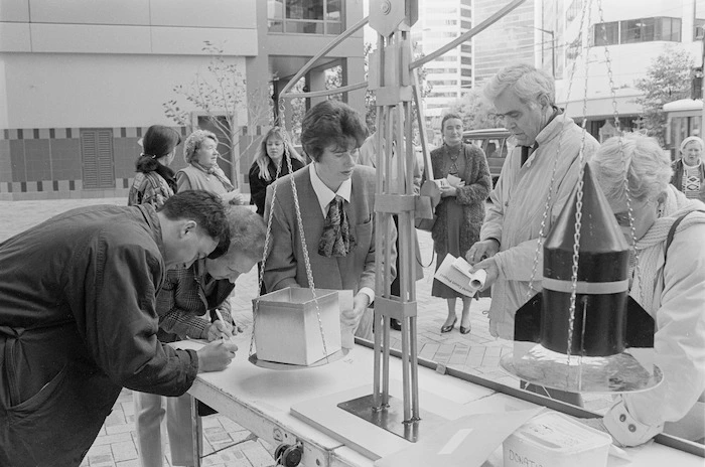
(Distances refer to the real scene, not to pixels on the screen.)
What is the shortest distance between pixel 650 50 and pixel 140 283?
2604cm

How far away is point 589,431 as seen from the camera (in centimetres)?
121

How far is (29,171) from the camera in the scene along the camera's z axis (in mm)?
14406

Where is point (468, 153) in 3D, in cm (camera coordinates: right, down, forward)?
(85, -58, 511)

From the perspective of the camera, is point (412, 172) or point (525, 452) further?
point (412, 172)

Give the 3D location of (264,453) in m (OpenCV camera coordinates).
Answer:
(-0.41, 1.02, 3.25)

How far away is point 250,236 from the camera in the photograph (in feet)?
6.91

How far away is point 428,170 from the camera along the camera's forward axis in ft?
5.08

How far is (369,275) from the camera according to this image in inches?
93.0

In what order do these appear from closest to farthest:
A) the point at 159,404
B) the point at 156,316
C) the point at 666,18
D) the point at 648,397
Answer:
1. the point at 648,397
2. the point at 156,316
3. the point at 159,404
4. the point at 666,18

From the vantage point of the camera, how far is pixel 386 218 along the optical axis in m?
1.56

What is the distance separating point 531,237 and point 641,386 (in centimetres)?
122

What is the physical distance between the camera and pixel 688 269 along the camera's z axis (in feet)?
4.63

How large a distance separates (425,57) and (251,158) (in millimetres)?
14362

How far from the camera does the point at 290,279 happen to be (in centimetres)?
229

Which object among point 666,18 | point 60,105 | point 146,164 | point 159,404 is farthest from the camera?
point 666,18

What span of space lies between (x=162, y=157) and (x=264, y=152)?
846 millimetres

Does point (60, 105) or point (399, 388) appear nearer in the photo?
point (399, 388)

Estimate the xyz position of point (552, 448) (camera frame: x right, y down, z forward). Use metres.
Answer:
(0.32, 0.35, 1.13)

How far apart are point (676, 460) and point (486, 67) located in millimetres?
40650

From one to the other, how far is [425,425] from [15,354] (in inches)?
35.5

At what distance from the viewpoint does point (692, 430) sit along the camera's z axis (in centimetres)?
157

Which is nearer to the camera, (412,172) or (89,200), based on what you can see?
(412,172)
